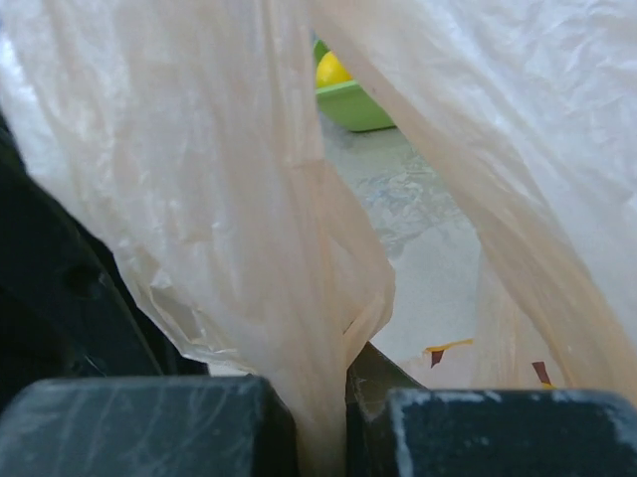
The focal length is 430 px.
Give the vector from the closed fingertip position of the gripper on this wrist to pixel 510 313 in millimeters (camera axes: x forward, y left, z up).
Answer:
(127, -120, -21)

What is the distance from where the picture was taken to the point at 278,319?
0.246 feet

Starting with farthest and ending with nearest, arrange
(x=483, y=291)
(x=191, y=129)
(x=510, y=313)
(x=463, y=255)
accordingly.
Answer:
(x=463, y=255) > (x=483, y=291) > (x=510, y=313) > (x=191, y=129)

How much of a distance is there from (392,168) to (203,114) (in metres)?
0.388

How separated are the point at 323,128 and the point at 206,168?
522 mm

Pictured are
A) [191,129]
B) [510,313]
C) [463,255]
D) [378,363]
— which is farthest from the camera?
[463,255]

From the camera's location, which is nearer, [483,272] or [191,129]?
[191,129]

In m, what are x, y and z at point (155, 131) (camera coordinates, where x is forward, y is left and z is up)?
(0.074, 0.027, 0.018)

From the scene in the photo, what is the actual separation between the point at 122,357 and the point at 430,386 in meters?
0.213

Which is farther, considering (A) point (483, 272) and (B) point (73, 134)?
(A) point (483, 272)

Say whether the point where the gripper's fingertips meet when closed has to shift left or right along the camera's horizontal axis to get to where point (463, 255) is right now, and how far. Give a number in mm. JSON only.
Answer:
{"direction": "right", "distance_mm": 108}

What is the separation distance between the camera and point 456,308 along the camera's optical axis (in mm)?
306

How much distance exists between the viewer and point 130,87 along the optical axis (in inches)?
2.87

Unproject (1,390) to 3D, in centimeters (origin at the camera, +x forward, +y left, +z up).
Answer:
(11.6, 8.3, -4.0)

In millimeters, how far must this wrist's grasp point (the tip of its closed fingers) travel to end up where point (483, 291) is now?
187

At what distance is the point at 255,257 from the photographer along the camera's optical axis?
7.5 cm

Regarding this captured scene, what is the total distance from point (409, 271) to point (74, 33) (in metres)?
0.306

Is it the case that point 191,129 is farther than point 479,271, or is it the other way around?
point 479,271

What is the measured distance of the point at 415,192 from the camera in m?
0.405

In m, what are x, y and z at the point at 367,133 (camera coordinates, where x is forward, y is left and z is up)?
(0.513, -0.059, 0.125)

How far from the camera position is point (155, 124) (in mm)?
74

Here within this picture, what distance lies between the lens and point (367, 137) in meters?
0.507

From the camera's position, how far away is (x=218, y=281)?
75 millimetres

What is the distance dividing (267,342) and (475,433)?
4.7 cm

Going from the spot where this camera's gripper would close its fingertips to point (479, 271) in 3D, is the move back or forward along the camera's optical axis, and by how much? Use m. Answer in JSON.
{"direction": "forward", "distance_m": 0.166}

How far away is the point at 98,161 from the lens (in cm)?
7.4
